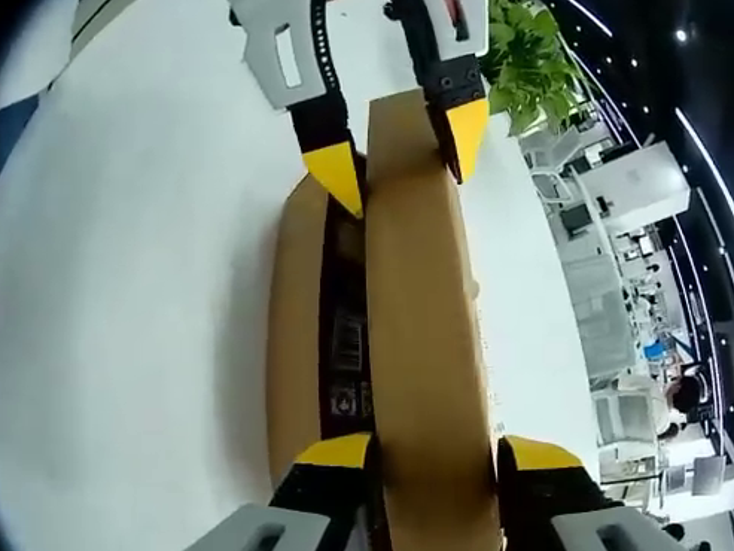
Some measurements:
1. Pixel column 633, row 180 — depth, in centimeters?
361.9 cm
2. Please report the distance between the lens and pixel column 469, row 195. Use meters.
0.550 m
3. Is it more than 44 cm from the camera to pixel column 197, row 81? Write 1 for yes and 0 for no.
0
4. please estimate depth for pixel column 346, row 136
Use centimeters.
12.1 cm
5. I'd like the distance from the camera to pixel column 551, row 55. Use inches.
16.4 in
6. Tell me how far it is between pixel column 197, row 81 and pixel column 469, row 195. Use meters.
0.485 m
